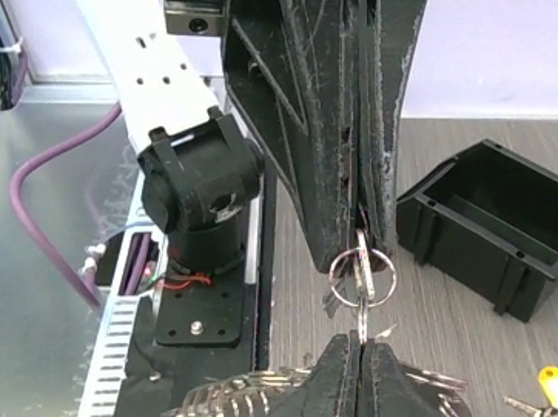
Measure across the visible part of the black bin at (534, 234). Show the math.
True size ~ 13.2 cm
Opposite edges: (458, 280), (532, 163)
Size in the image = sqrt((532 - 458)**2 + (280 - 163)**2) = 138 px
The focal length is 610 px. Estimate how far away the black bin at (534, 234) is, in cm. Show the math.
Distance = focal length * true size / size in the image = 610 * 13.2 / 138 = 58.3 cm
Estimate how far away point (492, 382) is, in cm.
49.8
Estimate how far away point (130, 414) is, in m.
0.454
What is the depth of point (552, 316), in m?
0.548
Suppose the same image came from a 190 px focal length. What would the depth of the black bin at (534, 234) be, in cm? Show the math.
Distance = focal length * true size / size in the image = 190 * 13.2 / 138 = 18.2 cm
